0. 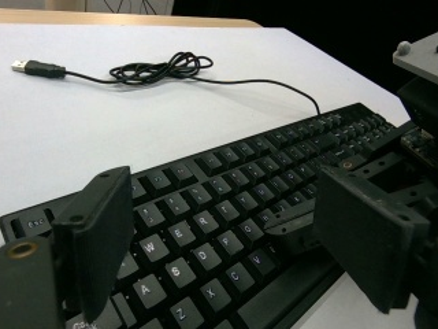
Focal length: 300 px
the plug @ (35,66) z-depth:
26.6 centimeters
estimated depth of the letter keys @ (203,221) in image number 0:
18.3 centimeters
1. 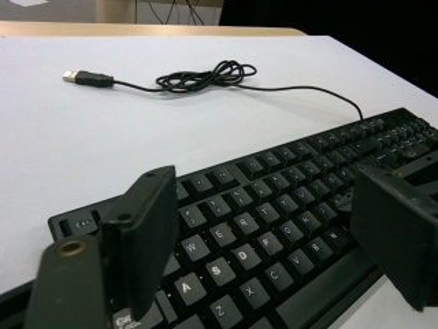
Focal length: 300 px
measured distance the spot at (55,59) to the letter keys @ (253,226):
28.5 centimeters
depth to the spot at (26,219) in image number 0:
14.7 centimeters
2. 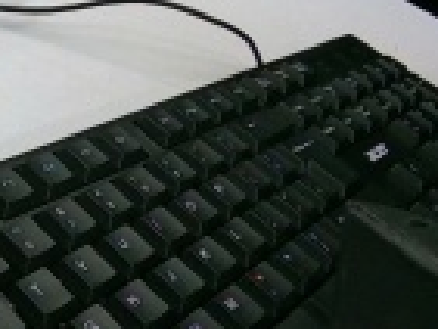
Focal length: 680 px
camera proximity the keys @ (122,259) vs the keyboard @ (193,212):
The keys
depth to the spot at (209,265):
22.8 centimeters
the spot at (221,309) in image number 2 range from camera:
21.6 centimeters
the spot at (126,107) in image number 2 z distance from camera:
32.5 centimeters
